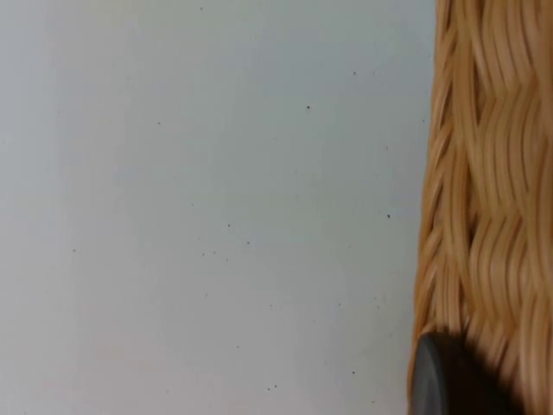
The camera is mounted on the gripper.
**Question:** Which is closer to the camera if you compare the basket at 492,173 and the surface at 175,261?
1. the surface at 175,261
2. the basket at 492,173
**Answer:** 2.

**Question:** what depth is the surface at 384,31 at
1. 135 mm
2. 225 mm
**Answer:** 2.

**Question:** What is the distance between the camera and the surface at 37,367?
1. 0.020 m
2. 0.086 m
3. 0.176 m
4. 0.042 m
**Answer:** 3.

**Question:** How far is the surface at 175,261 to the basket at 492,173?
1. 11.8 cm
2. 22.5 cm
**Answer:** 1.

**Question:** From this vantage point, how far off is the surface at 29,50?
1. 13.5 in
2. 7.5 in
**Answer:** 2.

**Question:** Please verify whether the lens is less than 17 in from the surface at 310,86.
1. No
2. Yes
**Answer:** 2.

